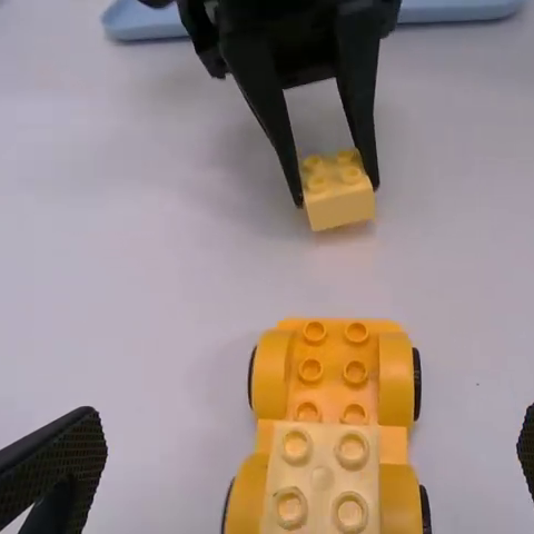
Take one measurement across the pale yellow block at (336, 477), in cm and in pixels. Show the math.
Physical size ≈ 3.1 cm
Endpoints: (267, 477), (378, 477)
Apparent size = 378 - 267 = 111 px
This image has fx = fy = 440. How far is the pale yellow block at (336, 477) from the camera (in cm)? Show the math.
Depth = focal length × physical size / apparent size = 440 × 3.1 / 111 = 12.3 cm
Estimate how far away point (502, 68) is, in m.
0.312
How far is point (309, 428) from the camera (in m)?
0.129
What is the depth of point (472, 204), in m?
0.233
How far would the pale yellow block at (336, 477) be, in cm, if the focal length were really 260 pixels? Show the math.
Depth = focal length × physical size / apparent size = 260 × 3.1 / 111 = 7.3 cm
